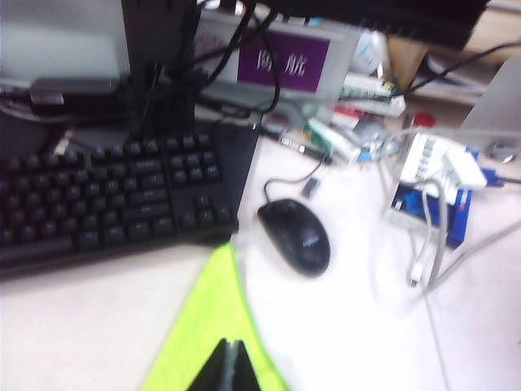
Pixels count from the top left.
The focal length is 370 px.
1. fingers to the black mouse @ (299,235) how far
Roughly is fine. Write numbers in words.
thirty-two centimetres
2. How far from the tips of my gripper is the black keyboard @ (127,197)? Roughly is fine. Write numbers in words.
thirty-four centimetres
